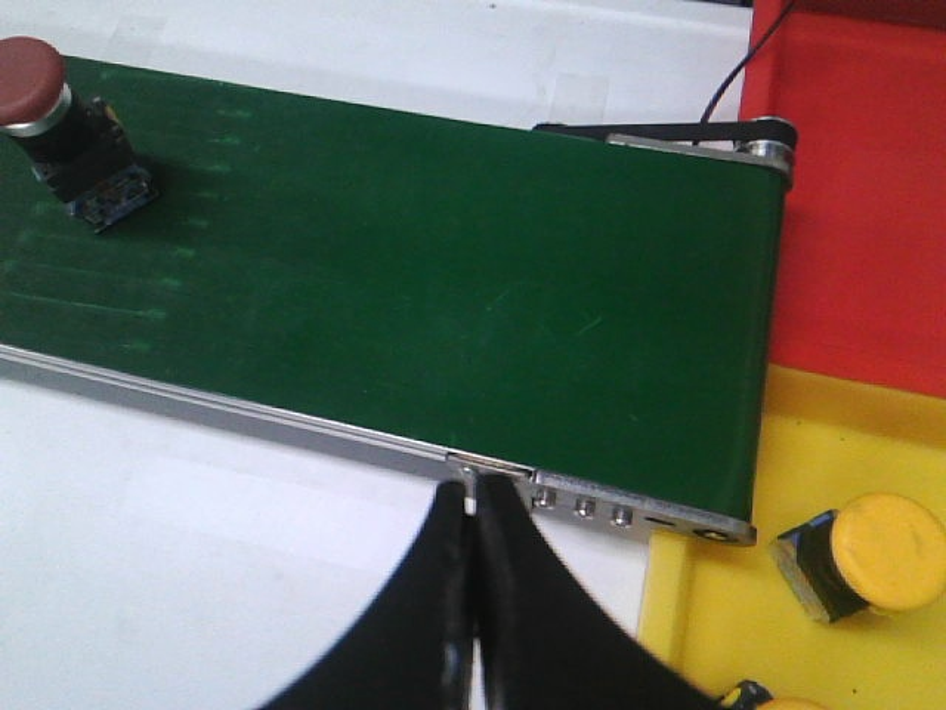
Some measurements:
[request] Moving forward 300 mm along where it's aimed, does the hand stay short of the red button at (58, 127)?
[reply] no
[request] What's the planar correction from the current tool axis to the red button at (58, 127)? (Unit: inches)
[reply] Move 6.1 in left and 1.9 in up.
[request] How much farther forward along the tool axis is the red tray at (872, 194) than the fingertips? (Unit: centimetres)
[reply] Roughly 28.4 cm ahead of the tips.
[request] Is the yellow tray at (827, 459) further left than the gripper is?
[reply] no
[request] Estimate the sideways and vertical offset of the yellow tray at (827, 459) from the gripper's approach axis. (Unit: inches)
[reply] Shift 6.2 in right and 3.7 in down.
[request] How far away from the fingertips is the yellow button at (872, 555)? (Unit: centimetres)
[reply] About 18.6 cm.
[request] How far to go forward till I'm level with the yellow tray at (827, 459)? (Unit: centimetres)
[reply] About 19.2 cm.
